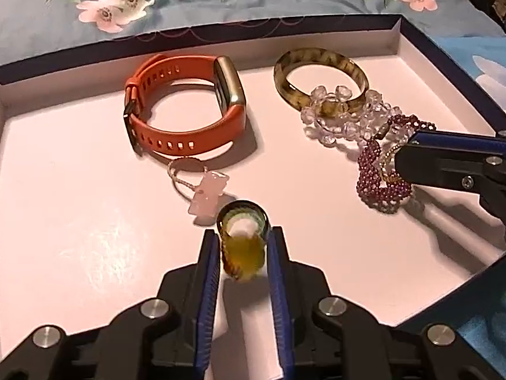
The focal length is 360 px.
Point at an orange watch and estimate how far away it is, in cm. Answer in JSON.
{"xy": [163, 69], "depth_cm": 20.2}
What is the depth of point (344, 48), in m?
0.25
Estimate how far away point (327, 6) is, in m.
0.56
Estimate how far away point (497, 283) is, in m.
0.14
